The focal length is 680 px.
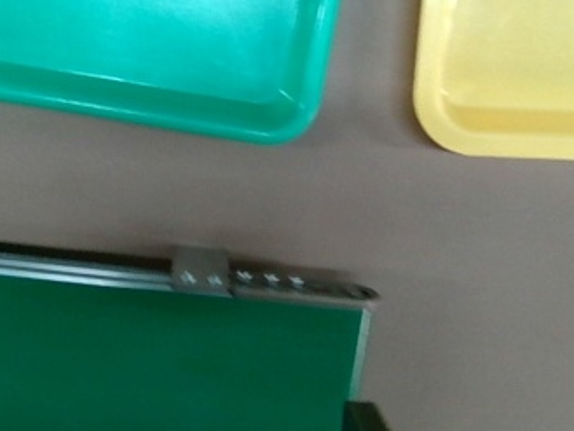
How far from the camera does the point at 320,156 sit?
1.390 ft

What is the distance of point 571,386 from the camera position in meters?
0.482

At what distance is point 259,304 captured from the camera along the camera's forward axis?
37.4 cm

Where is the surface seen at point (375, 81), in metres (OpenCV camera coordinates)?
(0.053, -0.081, 0.413)

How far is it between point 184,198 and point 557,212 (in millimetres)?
233

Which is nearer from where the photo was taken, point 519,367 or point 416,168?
point 416,168

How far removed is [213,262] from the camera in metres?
0.410

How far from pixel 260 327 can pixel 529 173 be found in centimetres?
19.5

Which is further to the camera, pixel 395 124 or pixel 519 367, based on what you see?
pixel 519 367

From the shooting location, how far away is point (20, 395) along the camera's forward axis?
14.79 inches

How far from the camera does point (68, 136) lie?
15.98 inches

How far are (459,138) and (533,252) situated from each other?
0.335 feet

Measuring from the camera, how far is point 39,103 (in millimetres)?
376

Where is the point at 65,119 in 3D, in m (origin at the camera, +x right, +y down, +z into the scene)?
(-0.137, -0.059, 0.403)

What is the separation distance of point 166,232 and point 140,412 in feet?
0.363

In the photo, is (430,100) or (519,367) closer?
(430,100)

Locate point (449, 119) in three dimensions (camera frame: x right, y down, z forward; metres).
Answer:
(0.091, -0.055, 0.396)

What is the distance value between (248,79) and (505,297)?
0.713ft

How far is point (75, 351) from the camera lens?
37.1 centimetres

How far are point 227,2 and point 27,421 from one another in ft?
0.889

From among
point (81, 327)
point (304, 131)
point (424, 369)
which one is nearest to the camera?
point (81, 327)

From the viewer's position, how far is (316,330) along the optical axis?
38.2 cm

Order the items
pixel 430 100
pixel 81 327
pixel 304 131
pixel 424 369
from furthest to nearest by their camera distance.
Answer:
pixel 424 369, pixel 304 131, pixel 430 100, pixel 81 327
